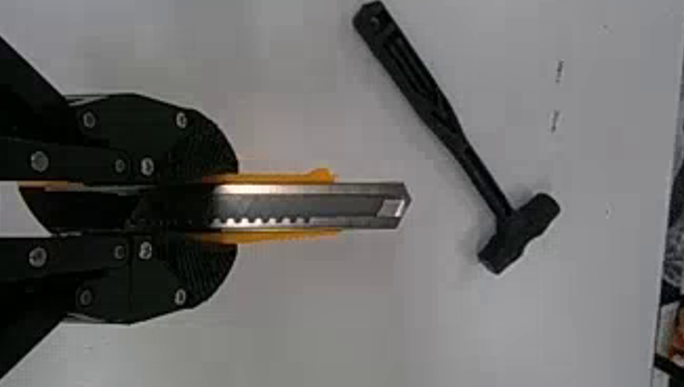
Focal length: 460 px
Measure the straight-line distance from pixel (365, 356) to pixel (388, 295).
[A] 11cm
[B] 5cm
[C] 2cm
B
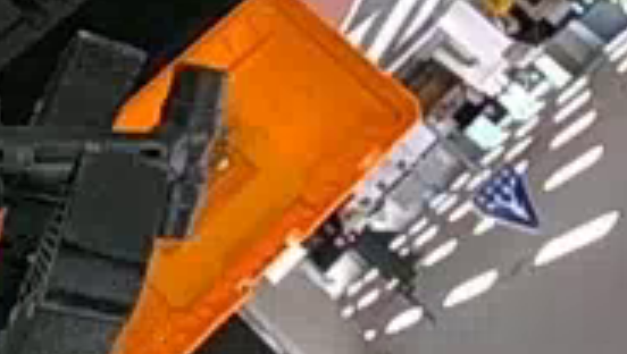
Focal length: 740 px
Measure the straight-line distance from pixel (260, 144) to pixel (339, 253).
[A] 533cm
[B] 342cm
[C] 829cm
C
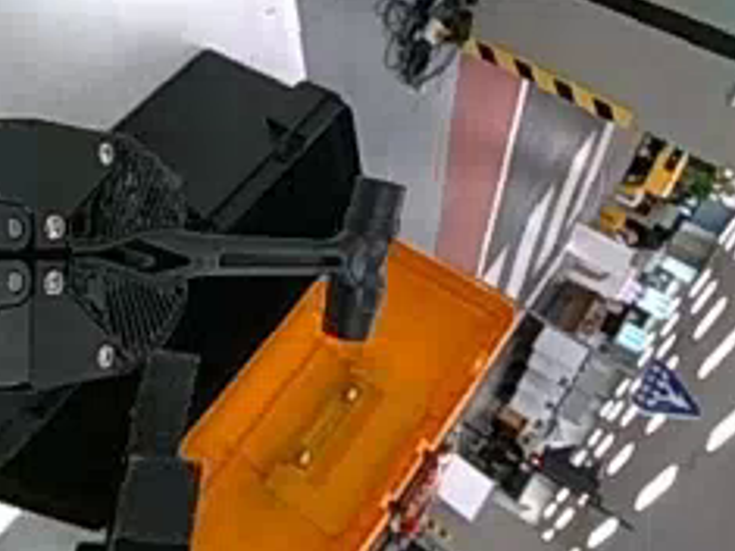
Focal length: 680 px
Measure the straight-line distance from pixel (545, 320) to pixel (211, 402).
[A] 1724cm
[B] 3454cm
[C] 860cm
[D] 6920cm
C
